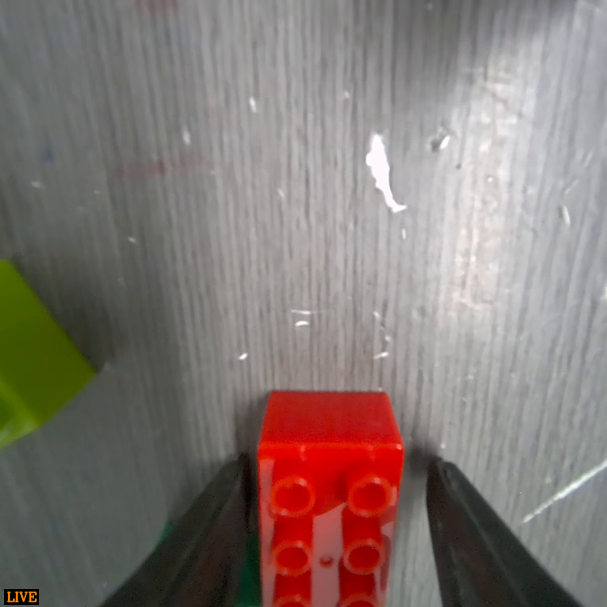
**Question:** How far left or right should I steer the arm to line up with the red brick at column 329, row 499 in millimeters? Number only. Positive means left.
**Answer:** 1

